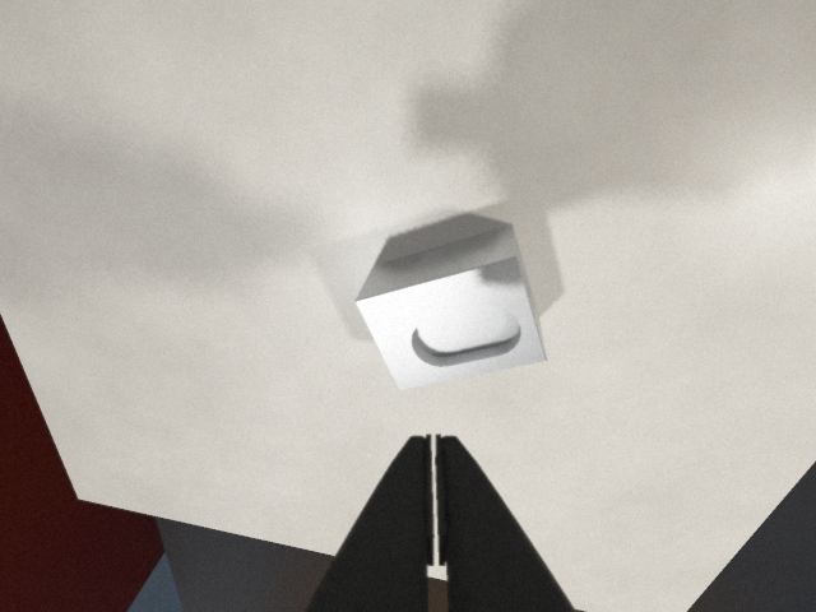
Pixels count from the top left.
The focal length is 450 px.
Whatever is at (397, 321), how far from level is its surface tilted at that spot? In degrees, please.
roughly 0 degrees
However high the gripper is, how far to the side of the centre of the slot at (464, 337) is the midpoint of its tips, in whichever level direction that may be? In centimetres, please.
roughly 0.6 centimetres
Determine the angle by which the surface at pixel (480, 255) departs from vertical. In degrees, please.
roughly 0 degrees
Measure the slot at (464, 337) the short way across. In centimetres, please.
roughly 2.3 centimetres
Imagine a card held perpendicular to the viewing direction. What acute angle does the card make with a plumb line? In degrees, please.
roughly 59 degrees
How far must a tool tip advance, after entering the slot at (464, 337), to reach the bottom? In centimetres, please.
roughly 0.7 centimetres
